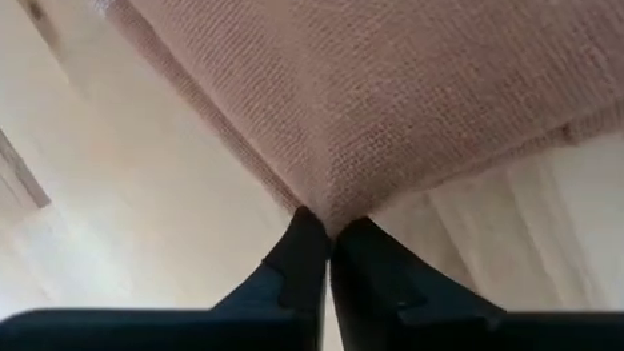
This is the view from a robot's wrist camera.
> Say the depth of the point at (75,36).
5.0 inches.
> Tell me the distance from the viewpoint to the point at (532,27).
3.6 inches.
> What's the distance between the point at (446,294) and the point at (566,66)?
2.3 inches.
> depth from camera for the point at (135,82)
5.0 inches.
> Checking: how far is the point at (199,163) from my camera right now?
5.2 inches.
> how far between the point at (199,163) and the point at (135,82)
1.2 inches.
